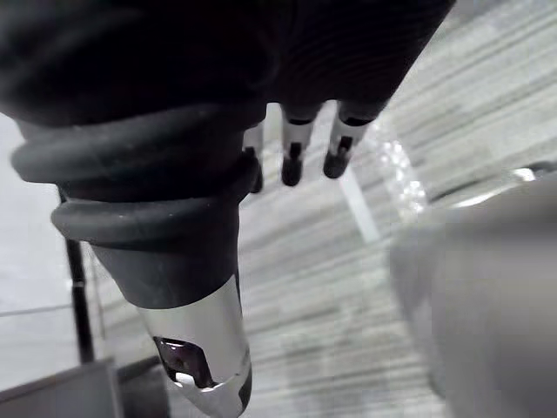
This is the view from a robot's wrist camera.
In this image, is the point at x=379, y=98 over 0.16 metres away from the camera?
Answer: No
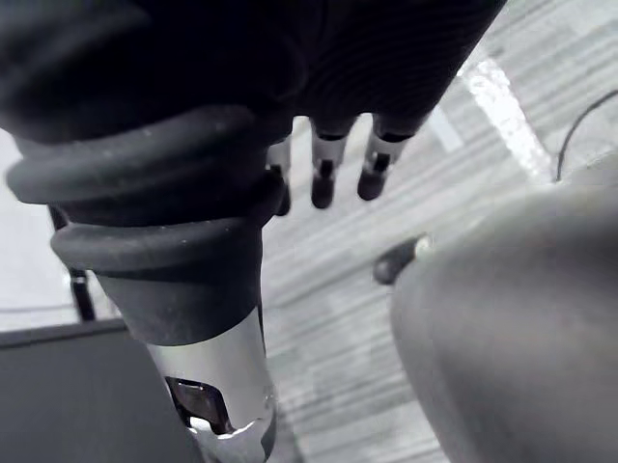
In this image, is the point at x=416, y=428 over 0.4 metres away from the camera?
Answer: Yes
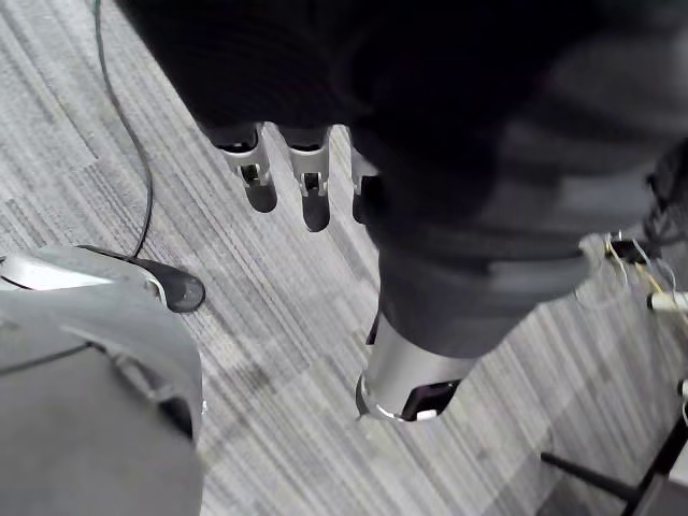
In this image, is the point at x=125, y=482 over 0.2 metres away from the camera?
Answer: No
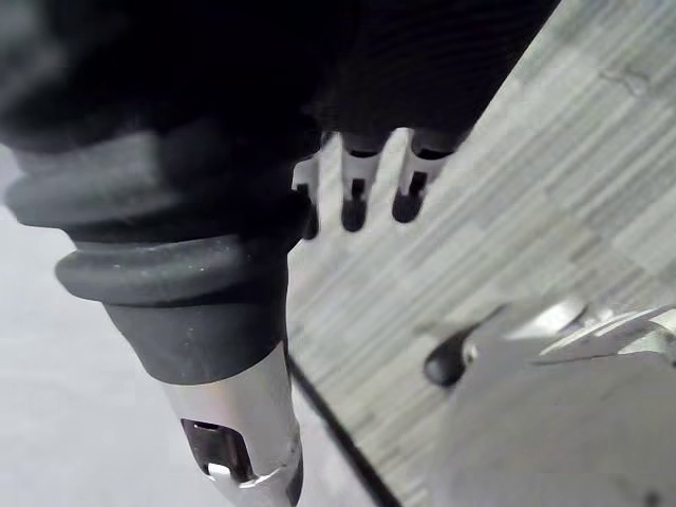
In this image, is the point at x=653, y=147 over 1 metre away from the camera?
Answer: No
